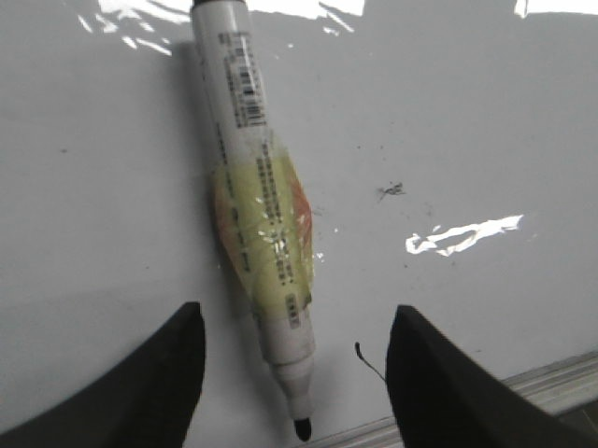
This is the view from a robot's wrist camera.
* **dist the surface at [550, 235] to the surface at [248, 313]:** 13.9 cm.
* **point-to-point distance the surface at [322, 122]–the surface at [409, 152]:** 3.8 cm.
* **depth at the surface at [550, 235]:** 20.6 cm.
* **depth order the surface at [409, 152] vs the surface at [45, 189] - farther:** The surface at [409, 152].
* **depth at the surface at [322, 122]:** 16.7 cm.
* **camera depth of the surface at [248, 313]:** 15.9 cm.
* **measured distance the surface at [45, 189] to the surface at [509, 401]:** 13.0 cm.
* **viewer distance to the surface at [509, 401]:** 7.5 cm.
